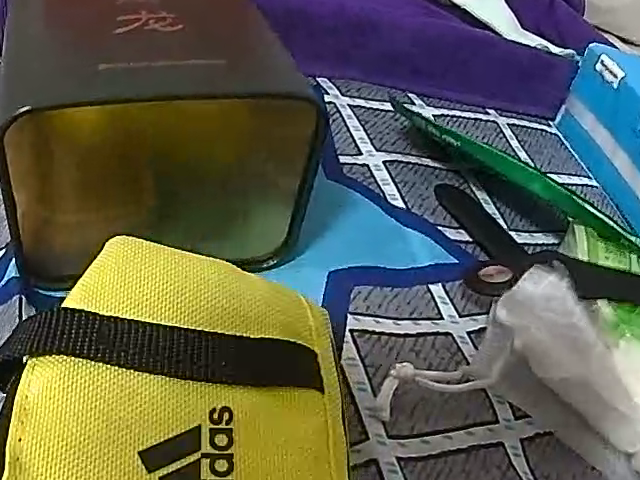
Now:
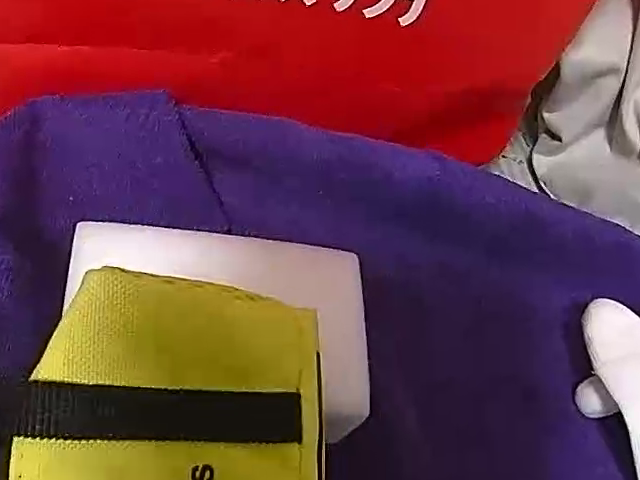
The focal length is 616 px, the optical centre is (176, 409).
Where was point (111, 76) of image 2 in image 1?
out of view
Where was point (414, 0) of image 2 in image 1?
out of view
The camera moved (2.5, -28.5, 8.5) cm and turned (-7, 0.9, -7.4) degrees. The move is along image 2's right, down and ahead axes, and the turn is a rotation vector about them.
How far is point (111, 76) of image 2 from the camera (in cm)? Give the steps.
Same point in image 1: out of view, so can't triangulate
Depth ~ 18.1 cm
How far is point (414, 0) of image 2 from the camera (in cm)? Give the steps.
Same point in image 1: out of view, so can't triangulate
Depth ~ 14.7 cm
